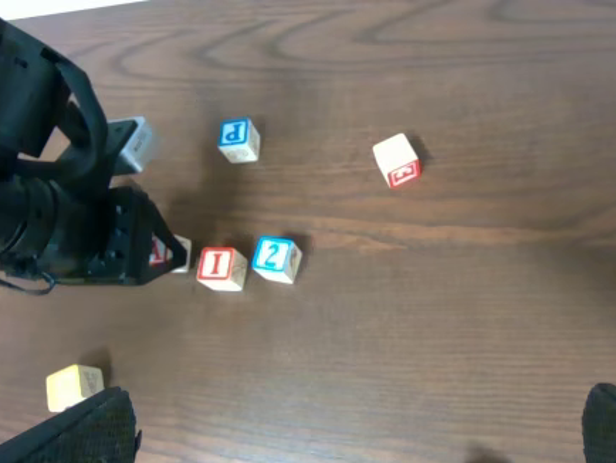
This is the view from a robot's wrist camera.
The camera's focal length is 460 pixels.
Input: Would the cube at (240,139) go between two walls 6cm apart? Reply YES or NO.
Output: YES
